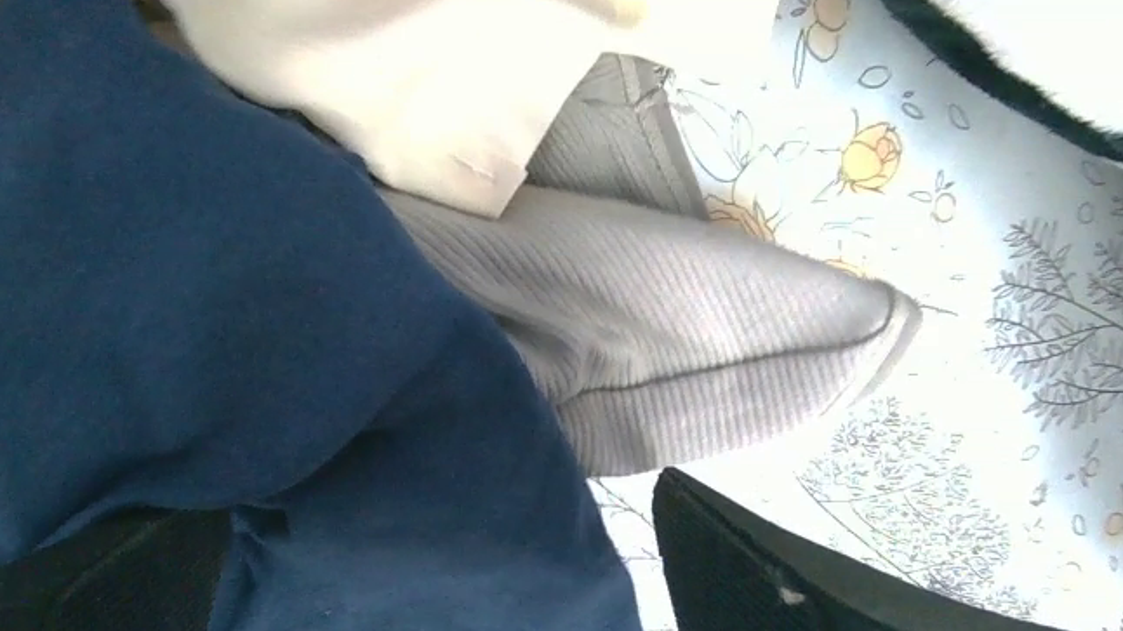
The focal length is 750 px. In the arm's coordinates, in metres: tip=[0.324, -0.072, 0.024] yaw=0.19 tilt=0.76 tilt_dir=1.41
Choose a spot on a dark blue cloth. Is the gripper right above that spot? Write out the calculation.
Dark blue cloth: pixel (112, 312)
Where the gripper would land: (444, 482)
Offset right in the picture ≈ -0.056 m
Offset up in the picture ≈ 0.036 m
Picture right, in the arm's axes = (cos(yaw), sin(yaw)) = (cos(0.19), sin(0.19)) = (0.982, 0.189)
Picture up, in the arm's axes = (-sin(yaw), cos(yaw)) = (-0.189, 0.982)
Move = offset right · picture right + offset up · picture up = -0.056 · (0.982, 0.189) + 0.036 · (-0.189, 0.982) = (-0.062, 0.025) m
Goal = tip + move = (0.324, -0.072) + (-0.062, 0.025) = (0.262, -0.047) m
Length of the move = √((-0.062)² + 0.025²) = 0.067 m
Lined up (within 0.02 m)? 0.067 ≥ 0.02, so no
